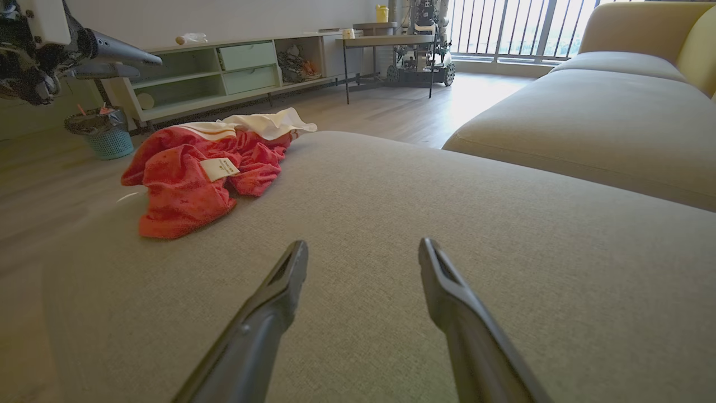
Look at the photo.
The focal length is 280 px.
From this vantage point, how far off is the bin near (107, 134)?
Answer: Looks like 149 cm.
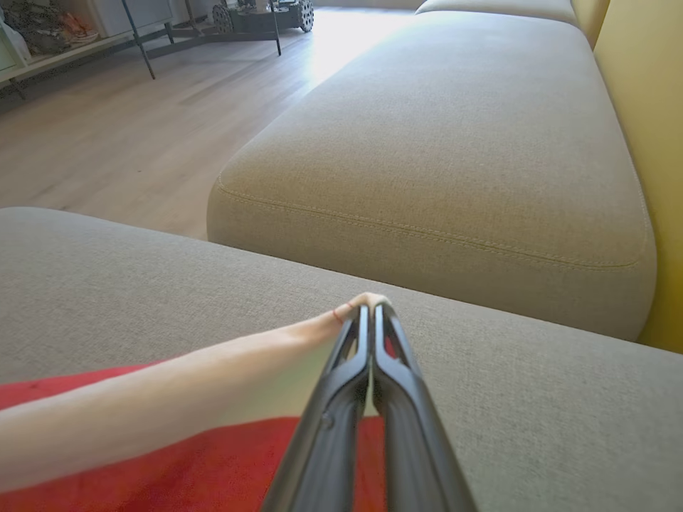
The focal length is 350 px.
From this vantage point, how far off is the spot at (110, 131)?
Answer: Looks like 147 cm.
